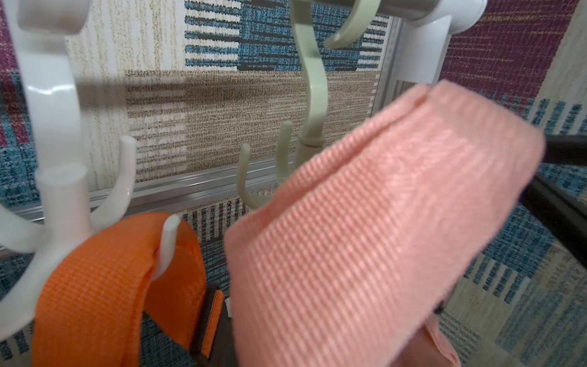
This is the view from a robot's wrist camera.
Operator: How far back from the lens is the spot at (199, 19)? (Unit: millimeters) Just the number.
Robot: 262
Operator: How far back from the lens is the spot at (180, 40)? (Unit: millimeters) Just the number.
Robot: 259
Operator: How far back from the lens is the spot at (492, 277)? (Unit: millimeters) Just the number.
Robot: 518
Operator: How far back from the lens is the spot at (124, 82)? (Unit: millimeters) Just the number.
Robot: 240
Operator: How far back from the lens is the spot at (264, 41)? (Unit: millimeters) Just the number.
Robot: 328
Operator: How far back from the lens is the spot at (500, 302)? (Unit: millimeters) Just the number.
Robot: 519
